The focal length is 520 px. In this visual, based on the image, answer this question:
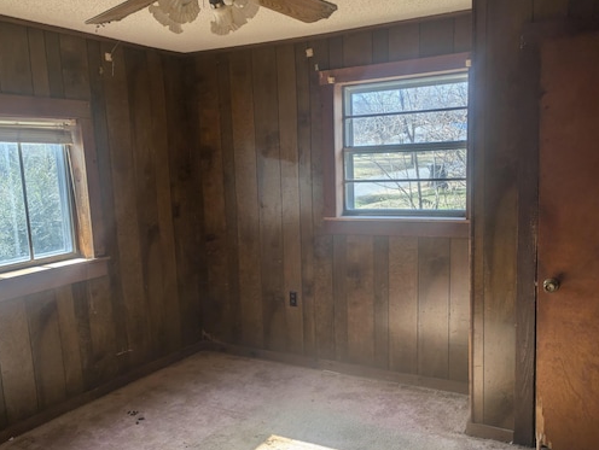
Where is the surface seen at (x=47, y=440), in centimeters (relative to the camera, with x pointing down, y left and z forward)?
(119, 139, 278)

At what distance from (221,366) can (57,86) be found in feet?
7.20

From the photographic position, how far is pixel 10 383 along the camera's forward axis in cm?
281

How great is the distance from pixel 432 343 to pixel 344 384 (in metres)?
0.65

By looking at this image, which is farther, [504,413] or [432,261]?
[432,261]

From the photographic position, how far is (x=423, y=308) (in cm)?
334

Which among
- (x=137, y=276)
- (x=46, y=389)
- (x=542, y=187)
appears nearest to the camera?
(x=542, y=187)

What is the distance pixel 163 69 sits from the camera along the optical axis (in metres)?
3.77

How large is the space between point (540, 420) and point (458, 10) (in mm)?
2236

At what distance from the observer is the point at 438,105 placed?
3.25 meters

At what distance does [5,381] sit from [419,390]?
97.1 inches

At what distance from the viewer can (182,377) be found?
3.64m

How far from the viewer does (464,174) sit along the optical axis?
3211mm

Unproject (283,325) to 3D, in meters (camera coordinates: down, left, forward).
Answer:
(0.75, 0.12, 3.88)

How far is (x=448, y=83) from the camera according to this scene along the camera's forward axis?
3218mm

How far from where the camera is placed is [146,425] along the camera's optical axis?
9.67 feet

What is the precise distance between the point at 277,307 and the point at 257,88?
1597 millimetres

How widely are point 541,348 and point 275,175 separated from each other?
80.4 inches

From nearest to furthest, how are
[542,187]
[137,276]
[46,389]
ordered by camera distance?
[542,187] < [46,389] < [137,276]

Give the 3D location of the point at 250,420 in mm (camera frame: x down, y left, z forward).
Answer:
(1139, 285, 2984)

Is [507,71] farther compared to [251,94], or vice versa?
[251,94]

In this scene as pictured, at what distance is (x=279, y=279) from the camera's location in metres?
3.85
